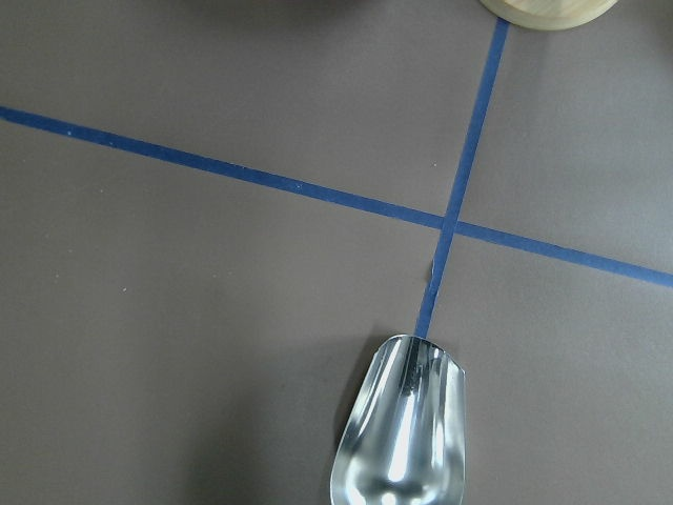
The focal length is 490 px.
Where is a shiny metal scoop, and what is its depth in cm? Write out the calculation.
Pixel: (401, 455)
Endpoints: (349, 419), (464, 419)
Apparent span = 464 - 349 = 115 px
Physical span ≈ 8.8 cm
Distance from the camera = focal length · physical span / apparent span = 490 · 8.8 / 115 = 37.5 cm
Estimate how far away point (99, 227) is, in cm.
35.5
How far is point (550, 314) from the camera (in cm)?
37.7
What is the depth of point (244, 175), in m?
0.359
